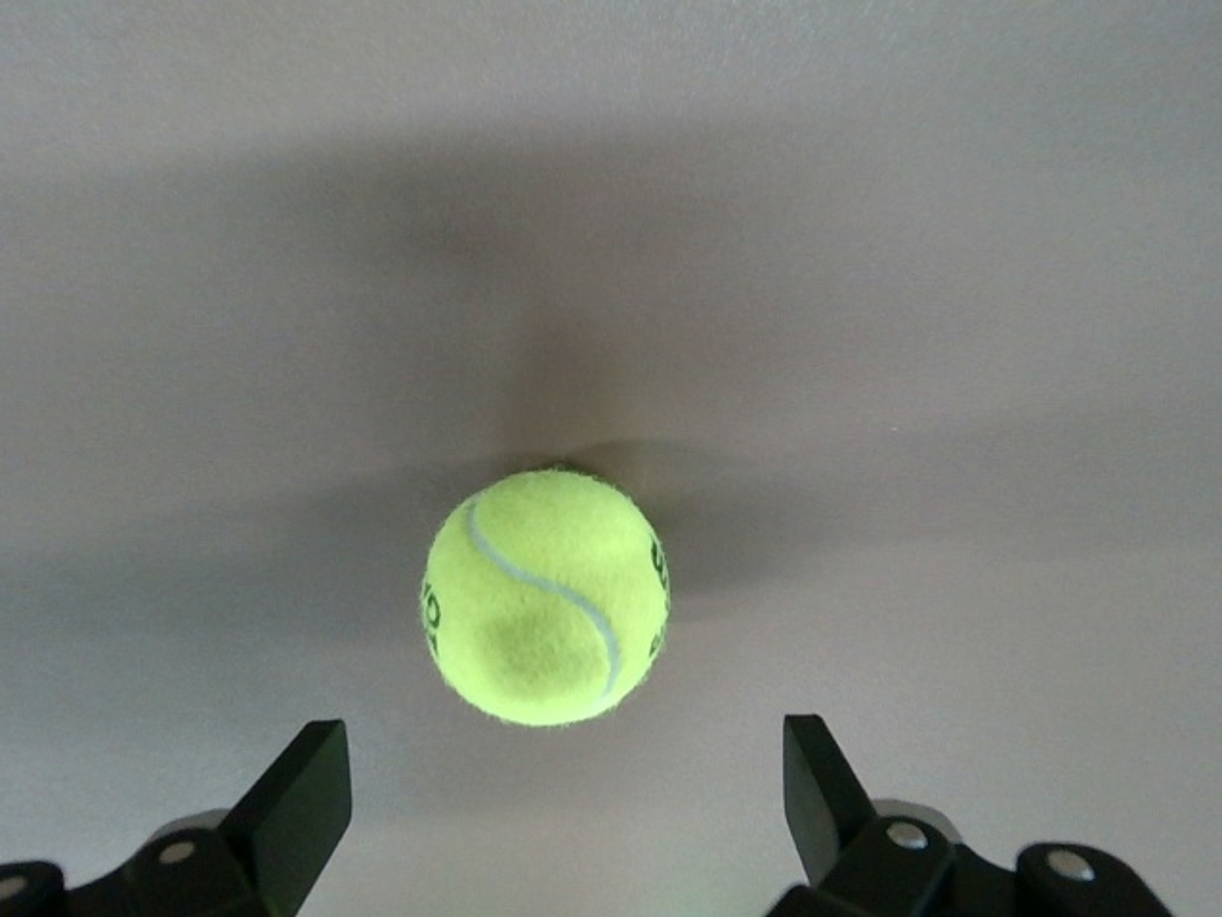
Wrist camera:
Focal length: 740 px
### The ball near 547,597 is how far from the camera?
17.5 centimeters

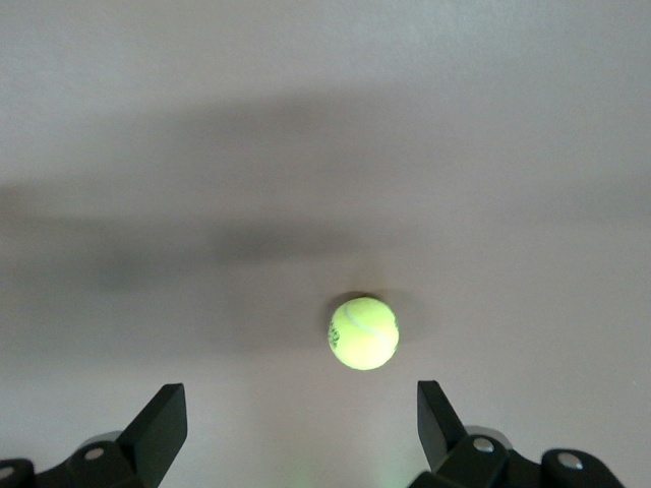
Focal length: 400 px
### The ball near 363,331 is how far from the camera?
35.0 centimeters

